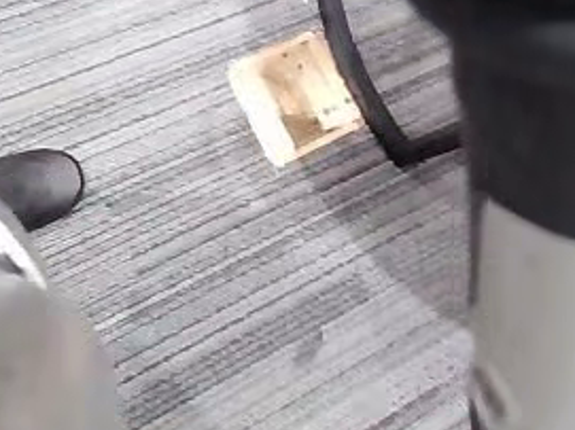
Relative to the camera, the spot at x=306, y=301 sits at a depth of 62.7 centimetres.
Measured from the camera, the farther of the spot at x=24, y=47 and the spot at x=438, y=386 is the spot at x=438, y=386.
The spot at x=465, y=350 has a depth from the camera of 66.6 centimetres.
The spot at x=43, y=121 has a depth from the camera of 57.2 centimetres.
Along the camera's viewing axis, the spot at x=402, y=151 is 65.2 centimetres out.
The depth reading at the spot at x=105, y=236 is 58.3 centimetres.
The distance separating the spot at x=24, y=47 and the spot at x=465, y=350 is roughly 51.6 centimetres.
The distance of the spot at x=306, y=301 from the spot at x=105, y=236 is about 19.9 centimetres.
